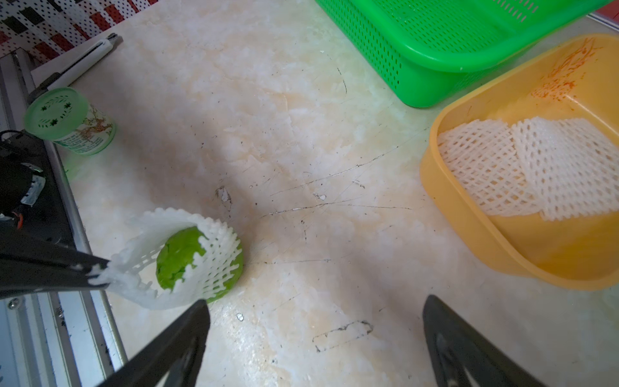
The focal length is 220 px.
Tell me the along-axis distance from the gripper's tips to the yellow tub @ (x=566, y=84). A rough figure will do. Something like 22 centimeters.
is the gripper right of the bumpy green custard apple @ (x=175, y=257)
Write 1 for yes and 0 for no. 1
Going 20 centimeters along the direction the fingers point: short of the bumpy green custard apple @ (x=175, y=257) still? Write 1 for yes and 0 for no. 0
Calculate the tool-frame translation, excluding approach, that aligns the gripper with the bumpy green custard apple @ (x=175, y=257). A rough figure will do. Move the gripper 11 centimeters to the left and 4 centimeters down.
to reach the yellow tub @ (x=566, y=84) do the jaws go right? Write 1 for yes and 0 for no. 1
